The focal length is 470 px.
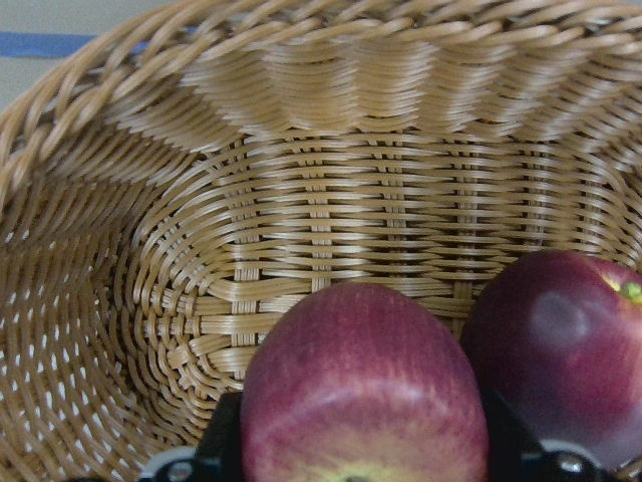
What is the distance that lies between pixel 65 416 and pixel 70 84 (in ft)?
0.420

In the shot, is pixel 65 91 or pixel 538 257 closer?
pixel 65 91

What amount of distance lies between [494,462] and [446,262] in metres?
0.097

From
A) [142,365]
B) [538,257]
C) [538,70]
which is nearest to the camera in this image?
[538,70]

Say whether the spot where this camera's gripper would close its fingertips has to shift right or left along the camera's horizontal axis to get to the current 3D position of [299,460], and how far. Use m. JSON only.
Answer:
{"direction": "left", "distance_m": 0.018}

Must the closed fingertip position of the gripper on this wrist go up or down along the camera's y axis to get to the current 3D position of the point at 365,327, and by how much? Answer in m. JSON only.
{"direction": "up", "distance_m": 0.033}

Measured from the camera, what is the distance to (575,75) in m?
0.163

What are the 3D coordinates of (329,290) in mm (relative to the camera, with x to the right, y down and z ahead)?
(2, 17, 157)

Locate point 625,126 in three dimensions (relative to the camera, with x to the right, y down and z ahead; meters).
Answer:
(0.125, -0.048, 0.192)

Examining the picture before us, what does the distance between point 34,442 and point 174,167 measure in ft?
0.373

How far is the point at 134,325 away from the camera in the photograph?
0.203 metres

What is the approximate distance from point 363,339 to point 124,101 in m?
0.097

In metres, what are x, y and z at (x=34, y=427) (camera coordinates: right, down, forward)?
(-0.105, 0.068, 0.168)

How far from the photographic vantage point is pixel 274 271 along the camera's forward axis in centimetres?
20.4

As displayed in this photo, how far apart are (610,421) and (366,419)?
0.324ft

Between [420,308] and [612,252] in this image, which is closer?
[420,308]

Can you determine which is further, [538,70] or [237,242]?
[237,242]

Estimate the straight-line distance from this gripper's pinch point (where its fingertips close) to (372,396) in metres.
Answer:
0.048

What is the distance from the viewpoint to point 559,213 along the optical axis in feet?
0.705

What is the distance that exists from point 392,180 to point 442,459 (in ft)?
0.389

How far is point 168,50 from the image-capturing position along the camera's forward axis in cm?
13.0

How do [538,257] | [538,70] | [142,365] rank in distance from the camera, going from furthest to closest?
[142,365] > [538,257] > [538,70]

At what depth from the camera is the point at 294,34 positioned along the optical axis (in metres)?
0.133

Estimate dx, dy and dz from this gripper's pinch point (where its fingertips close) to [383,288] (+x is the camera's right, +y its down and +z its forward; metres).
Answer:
(0.008, -0.042, -0.006)

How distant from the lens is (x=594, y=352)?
0.515 feet

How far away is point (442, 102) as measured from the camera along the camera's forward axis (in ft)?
0.599

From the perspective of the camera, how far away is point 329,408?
0.381ft
